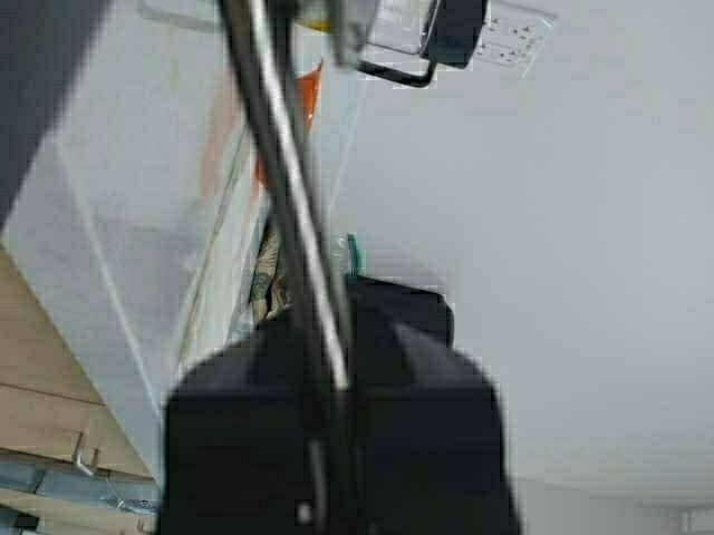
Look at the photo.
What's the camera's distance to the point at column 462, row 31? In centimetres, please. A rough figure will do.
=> 72 cm
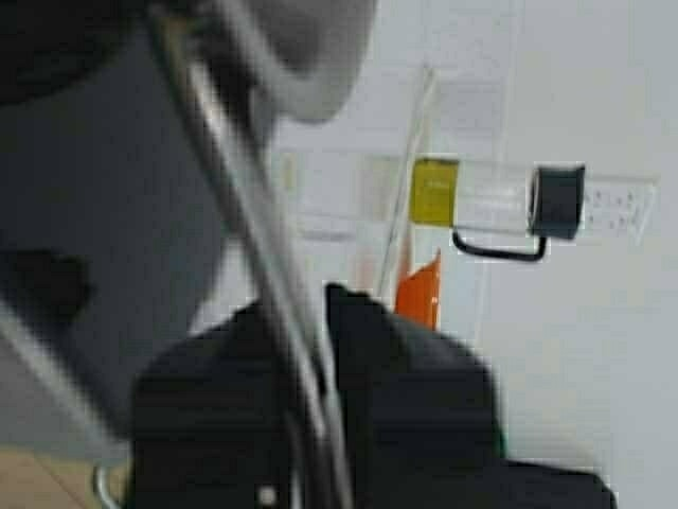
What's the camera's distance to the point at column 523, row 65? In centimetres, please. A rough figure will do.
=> 77 cm
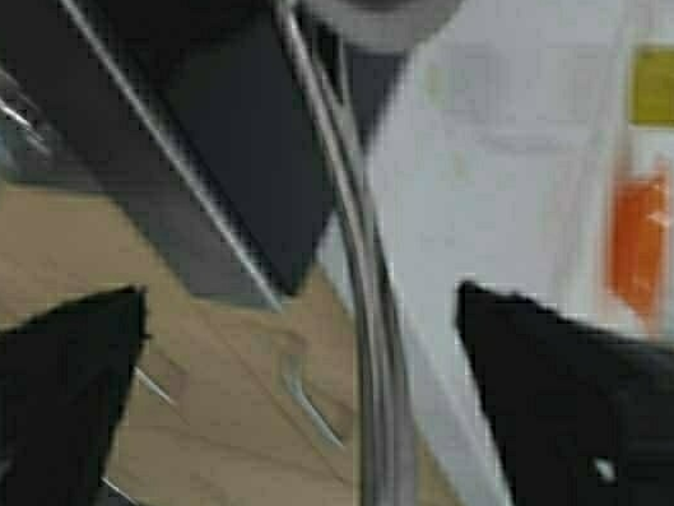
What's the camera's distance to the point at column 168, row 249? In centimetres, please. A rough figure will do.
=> 31 cm
